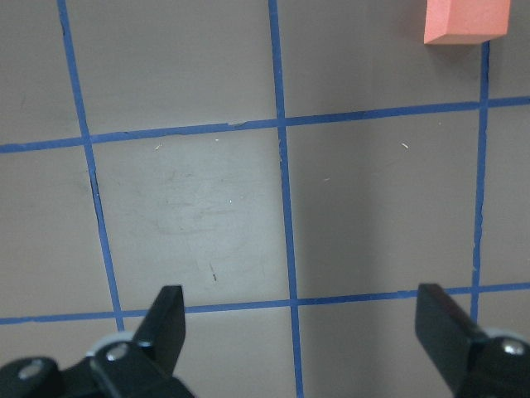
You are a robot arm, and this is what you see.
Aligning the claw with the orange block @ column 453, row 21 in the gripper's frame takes 0.163m right and 0.164m up.
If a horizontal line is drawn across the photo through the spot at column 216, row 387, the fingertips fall above it.
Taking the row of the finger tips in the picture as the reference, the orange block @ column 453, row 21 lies above it.
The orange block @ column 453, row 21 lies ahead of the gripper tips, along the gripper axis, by 0.267m.
